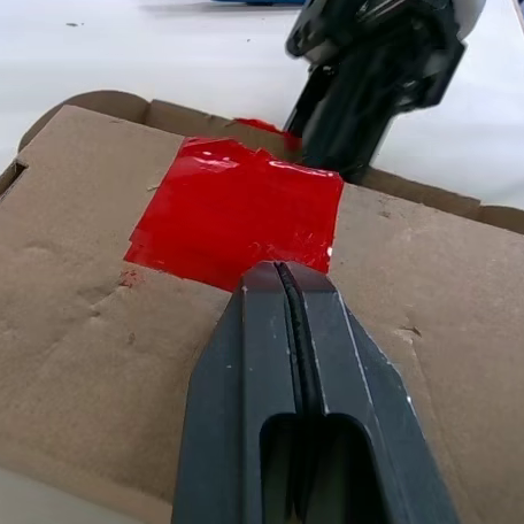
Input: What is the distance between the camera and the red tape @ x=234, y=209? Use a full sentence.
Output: The distance from the camera to the red tape @ x=234, y=209 comes out to 11.9 cm.
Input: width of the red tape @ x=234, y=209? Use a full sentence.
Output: A grasp on the red tape @ x=234, y=209 requires a jaw opening of about 4.8 cm.
